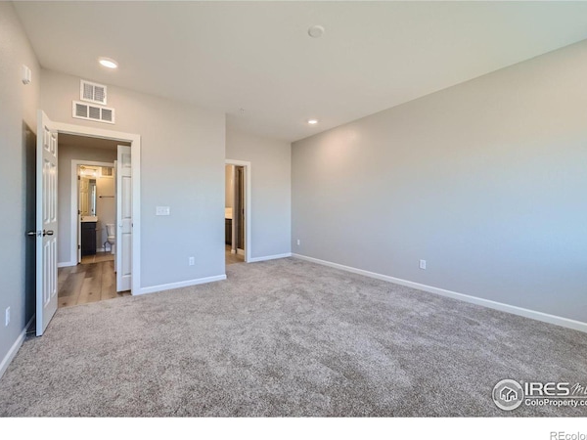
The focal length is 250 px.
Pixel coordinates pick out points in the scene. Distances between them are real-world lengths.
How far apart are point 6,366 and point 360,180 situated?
445cm

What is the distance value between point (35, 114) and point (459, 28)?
13.5 feet

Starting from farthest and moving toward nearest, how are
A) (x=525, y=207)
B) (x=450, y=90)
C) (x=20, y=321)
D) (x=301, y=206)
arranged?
(x=301, y=206), (x=450, y=90), (x=525, y=207), (x=20, y=321)

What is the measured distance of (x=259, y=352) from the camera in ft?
6.73

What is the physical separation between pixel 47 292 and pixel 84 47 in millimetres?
2390

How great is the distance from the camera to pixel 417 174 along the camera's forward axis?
359cm

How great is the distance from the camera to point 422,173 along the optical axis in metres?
3.53

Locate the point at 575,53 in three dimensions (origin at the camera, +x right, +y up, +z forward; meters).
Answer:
(2.67, 1.58, 2.33)

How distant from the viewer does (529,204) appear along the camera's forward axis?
262 cm

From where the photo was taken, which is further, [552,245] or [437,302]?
[437,302]

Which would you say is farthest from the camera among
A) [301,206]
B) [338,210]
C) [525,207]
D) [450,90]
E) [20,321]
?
[301,206]

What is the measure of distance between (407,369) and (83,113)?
4220mm

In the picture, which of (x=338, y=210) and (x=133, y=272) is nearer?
(x=133, y=272)

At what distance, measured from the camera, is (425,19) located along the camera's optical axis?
2043mm

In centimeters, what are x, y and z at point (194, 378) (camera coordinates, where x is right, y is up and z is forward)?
(-67, -108, 174)

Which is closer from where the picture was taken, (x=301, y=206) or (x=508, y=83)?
(x=508, y=83)

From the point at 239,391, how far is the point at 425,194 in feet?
10.6

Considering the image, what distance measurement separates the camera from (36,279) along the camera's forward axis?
2310 mm

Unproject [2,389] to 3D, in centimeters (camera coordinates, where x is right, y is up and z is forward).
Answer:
(-182, -106, 163)

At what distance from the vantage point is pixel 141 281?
3427 mm

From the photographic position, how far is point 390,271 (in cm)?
395

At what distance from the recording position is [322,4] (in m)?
1.92

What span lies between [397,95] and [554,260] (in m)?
2.61
